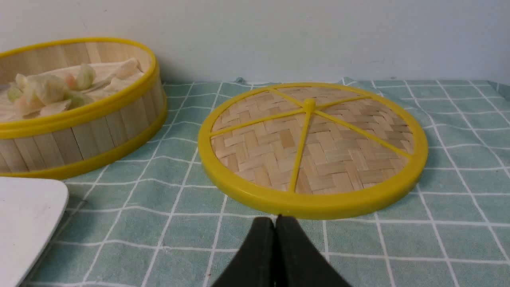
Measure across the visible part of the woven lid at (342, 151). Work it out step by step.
True size ≈ 23.9 cm
Edges: (199, 151), (427, 151)
Apparent size = 427 − 199 = 228 px
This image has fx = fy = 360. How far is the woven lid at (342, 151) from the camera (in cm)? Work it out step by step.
Depth = focal length × true size ÷ apparent size = 360 × 23.9 ÷ 228 = 37.7 cm
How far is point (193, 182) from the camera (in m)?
0.373
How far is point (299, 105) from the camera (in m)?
0.451
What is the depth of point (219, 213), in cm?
33.5
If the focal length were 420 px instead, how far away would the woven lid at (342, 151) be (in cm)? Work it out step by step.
Depth = focal length × true size ÷ apparent size = 420 × 23.9 ÷ 228 = 44.0 cm
